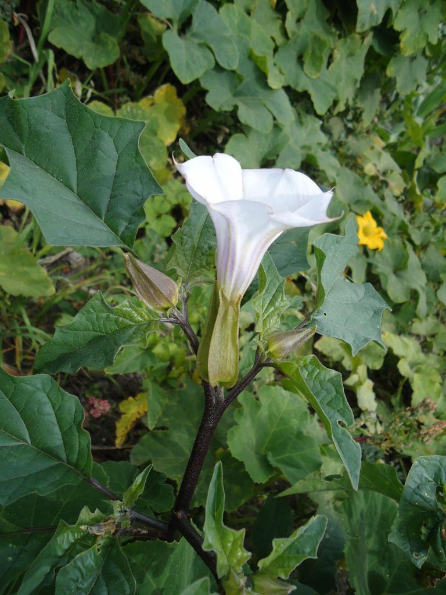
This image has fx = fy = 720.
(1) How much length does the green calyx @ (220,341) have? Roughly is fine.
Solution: approx. 4 centimeters
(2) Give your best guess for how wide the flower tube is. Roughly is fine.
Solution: approx. 5 centimeters
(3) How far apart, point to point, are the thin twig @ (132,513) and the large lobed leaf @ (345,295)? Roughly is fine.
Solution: approx. 13 centimeters
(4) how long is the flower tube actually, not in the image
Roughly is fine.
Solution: approx. 8 centimeters
